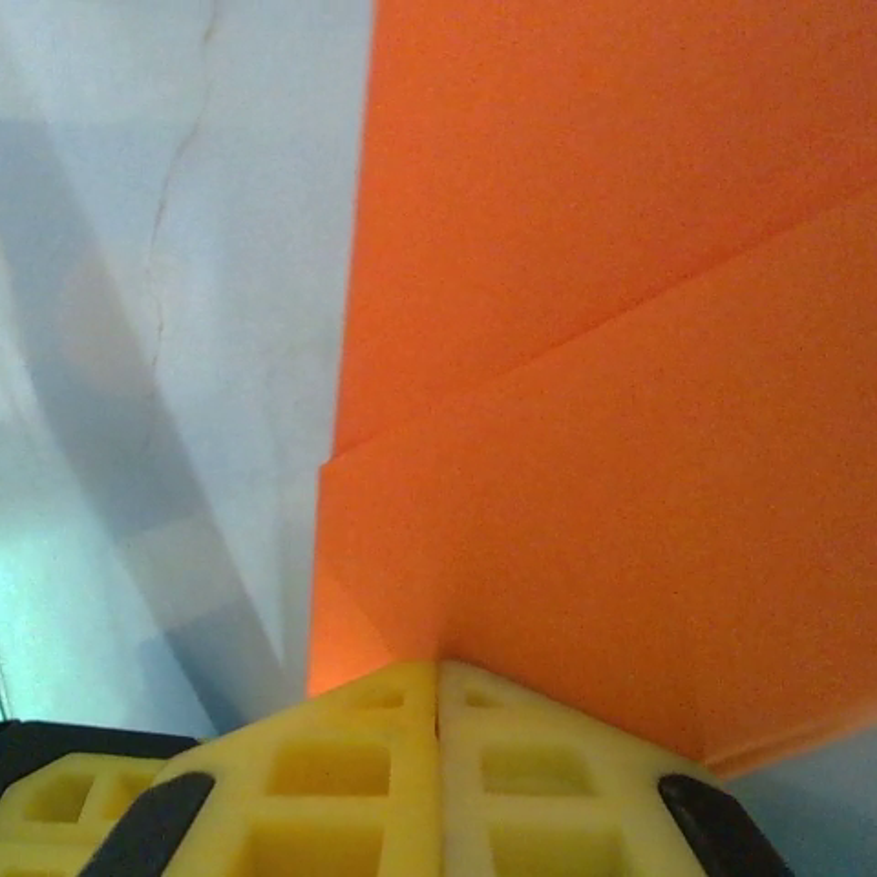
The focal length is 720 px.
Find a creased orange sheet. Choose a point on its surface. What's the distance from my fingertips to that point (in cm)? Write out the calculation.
Where the fingertips would meet: pixel (438, 695), depth ≈ 9.4 cm
Creased orange sheet: pixel (720, 521), depth ≈ 6.1 cm
Ahead = object depth - fingertip depth = 6.1 - 9.4 = -3.3 cm
Right of the fingertips ≈ 2.3 cm
Down from the fingertips ≈ -2.7 cm
Straight-line distance = √(ahead² + right² + down²) = √((-3.3)² + 2.3² + (-2.7)²) = 4.8 cm
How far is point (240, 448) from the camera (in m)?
0.122
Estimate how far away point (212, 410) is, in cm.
12.6
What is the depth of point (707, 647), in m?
0.064
